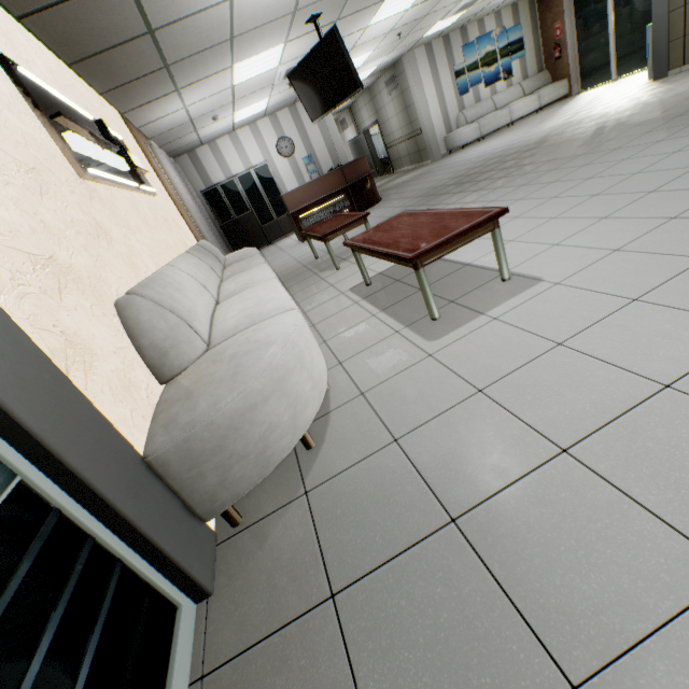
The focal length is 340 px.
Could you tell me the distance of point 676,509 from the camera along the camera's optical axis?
101cm

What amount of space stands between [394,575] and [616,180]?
4221 millimetres

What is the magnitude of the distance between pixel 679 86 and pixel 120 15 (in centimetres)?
860

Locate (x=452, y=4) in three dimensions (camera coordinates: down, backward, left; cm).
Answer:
(-813, -824, -259)

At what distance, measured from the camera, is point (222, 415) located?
4.79ft

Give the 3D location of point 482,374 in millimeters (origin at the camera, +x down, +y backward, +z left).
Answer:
(159, -1854, -744)

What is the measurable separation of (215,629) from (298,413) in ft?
2.87

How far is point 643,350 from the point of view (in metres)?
1.55

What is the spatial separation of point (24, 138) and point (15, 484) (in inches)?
80.8

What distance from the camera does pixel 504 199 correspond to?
4535mm

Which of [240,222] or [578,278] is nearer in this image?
[578,278]

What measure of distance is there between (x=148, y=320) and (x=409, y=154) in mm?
14317

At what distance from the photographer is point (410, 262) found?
229 centimetres

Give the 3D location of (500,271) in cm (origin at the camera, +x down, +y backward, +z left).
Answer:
(-55, -261, -118)

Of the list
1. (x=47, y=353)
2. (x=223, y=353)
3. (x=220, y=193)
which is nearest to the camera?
(x=47, y=353)

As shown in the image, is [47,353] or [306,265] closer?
[47,353]

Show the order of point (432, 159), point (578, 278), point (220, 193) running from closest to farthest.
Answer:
point (578, 278) < point (220, 193) < point (432, 159)

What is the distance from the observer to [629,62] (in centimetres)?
1020

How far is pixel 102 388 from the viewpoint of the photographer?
4.78 feet

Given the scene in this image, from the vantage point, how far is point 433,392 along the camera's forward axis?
1893 millimetres

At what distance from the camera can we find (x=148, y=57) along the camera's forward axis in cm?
436

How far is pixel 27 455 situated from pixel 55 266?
0.98m

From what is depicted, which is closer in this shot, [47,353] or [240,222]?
[47,353]
